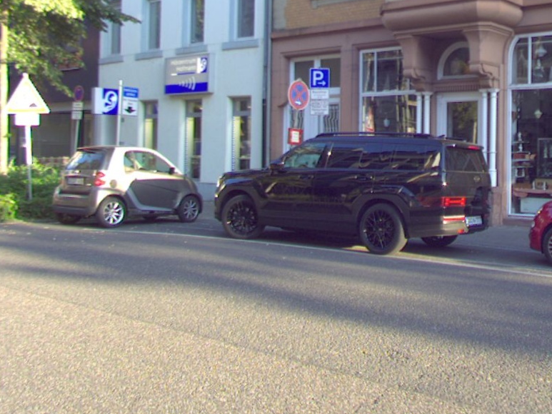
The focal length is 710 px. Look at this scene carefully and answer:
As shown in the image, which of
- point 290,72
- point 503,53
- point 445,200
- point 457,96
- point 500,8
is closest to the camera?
point 445,200

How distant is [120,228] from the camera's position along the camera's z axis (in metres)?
14.5

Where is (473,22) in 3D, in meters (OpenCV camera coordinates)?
(3.83, -3.46, 13.21)

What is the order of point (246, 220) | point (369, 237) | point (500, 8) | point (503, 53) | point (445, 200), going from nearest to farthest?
point (445, 200), point (369, 237), point (246, 220), point (500, 8), point (503, 53)

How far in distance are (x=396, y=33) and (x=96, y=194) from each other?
22.0ft

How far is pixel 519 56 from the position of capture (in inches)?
574

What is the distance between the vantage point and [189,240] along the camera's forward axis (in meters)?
12.0

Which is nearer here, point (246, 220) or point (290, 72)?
point (246, 220)

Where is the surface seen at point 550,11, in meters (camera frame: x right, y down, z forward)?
(5.36, -3.71, 13.10)

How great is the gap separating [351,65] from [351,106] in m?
0.97

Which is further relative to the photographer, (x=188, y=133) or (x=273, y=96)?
(x=188, y=133)

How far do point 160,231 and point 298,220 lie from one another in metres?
3.32

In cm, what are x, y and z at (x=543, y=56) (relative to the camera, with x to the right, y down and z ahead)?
(646, -351, 1632)

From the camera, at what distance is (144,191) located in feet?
48.2

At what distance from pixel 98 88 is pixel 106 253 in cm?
1565

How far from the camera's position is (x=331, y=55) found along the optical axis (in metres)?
17.7

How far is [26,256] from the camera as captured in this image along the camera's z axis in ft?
32.8

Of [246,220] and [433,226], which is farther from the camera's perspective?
[246,220]

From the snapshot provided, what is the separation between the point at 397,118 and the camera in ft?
60.5

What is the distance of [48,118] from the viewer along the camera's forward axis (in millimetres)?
16511

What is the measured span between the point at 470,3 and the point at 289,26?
250 inches

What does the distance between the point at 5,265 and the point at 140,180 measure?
215 inches

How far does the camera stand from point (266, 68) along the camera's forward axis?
18.9m
